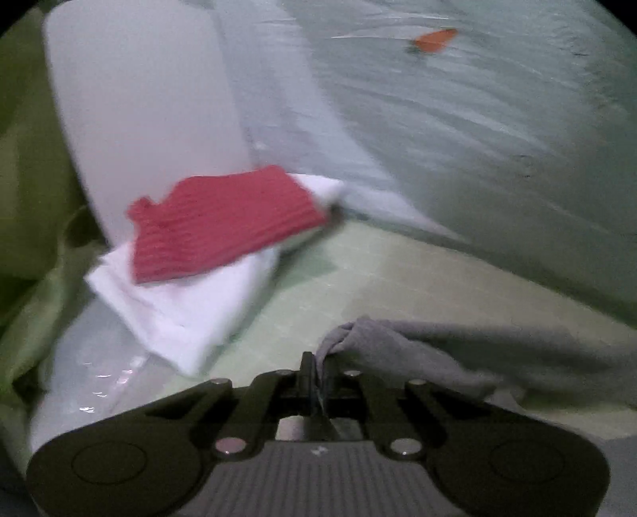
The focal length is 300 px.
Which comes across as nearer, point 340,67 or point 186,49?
point 340,67

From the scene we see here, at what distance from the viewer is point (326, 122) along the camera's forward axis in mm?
410

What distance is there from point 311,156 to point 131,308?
0.370 metres

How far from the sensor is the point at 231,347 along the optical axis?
1.008ft

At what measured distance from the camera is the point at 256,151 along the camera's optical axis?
0.572 m

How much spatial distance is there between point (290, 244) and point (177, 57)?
43.9 cm

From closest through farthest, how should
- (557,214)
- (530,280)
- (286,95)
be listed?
(557,214)
(530,280)
(286,95)

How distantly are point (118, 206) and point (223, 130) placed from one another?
0.896ft

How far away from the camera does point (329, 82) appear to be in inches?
13.83

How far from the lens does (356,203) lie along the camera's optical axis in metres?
0.482

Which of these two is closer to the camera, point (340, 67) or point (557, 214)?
point (557, 214)

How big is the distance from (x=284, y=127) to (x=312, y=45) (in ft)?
0.572

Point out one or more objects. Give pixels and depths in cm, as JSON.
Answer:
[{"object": "mat", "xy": [358, 278], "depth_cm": 37.5}]

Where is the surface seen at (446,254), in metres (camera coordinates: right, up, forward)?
(0.183, 0.048, 0.404)

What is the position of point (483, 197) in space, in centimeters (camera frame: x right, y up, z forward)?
(20.5, 11.3, 32.3)

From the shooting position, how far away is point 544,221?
0.915ft

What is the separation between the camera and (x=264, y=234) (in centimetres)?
33.9

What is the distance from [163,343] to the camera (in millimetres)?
283
